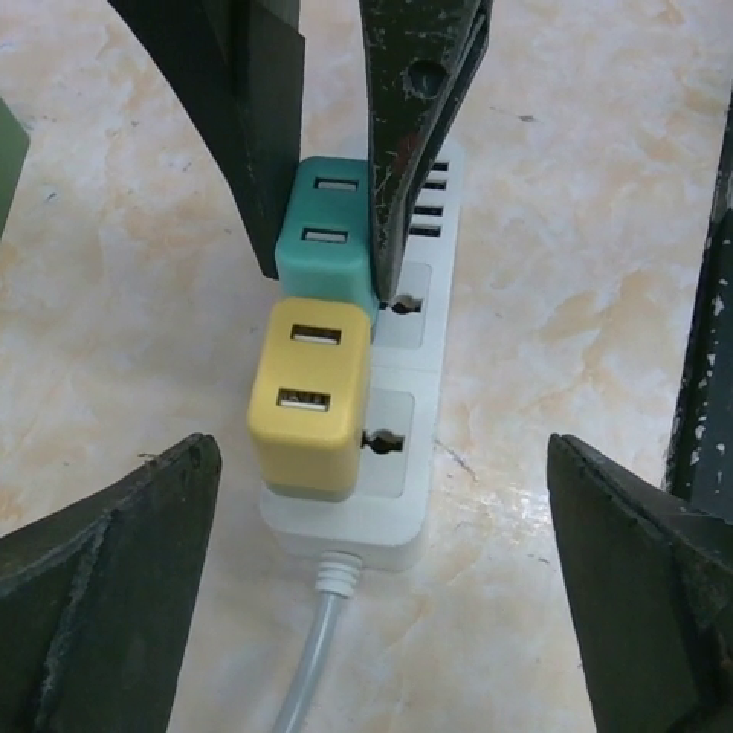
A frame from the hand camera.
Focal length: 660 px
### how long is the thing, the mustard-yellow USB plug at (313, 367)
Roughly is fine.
Probably 5 cm.

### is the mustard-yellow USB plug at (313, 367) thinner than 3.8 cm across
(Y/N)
Y

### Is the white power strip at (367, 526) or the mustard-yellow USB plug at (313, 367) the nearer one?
Should be the mustard-yellow USB plug.

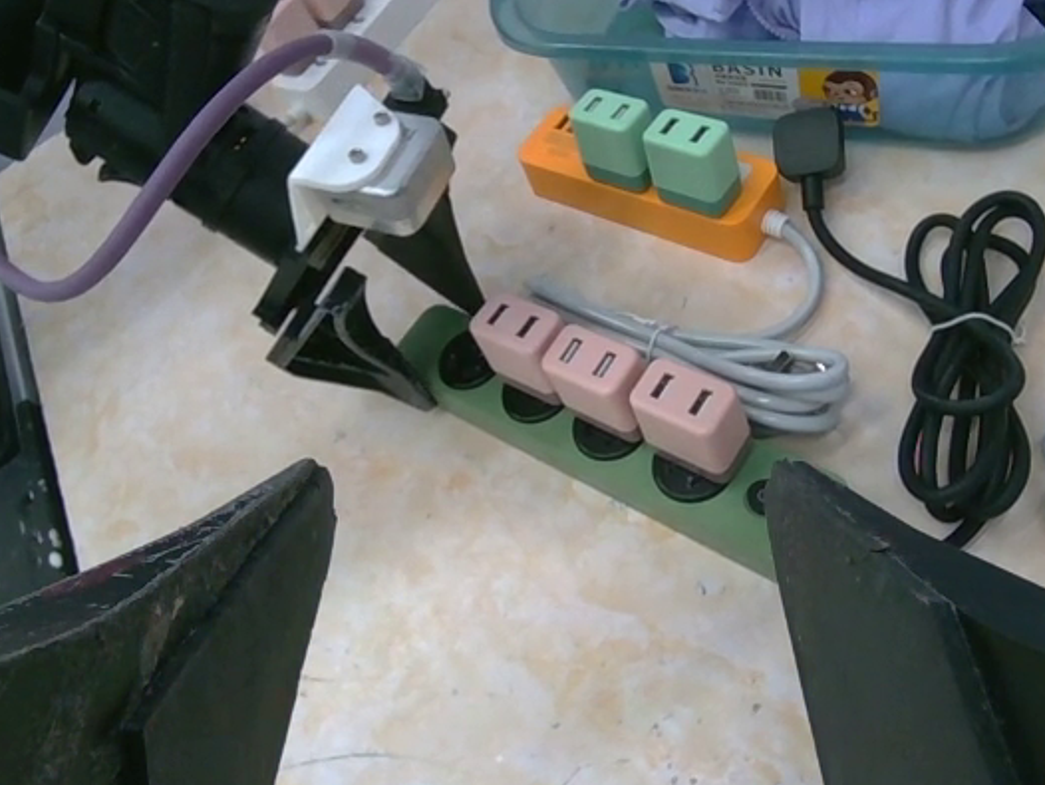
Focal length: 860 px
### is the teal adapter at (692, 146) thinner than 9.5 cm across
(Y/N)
Y

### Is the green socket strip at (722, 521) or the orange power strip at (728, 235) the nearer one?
Should be the green socket strip.

